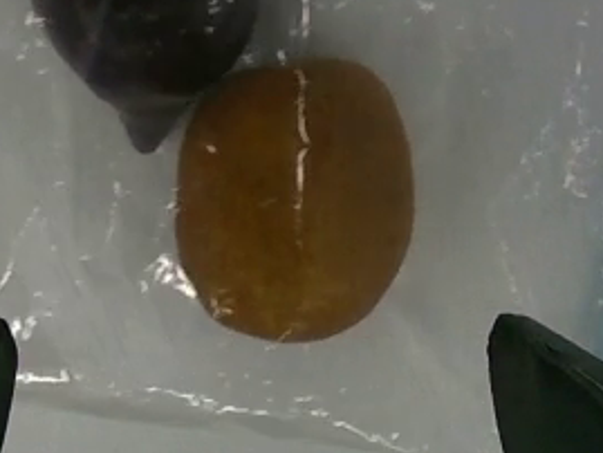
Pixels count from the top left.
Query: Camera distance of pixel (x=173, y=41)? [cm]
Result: 19.0
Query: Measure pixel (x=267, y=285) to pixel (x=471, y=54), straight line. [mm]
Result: 79
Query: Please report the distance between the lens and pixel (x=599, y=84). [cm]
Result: 21.9
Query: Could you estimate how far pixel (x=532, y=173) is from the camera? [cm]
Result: 22.7
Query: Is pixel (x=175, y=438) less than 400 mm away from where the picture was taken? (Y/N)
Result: Y
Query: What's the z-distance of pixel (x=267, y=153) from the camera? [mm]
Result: 191
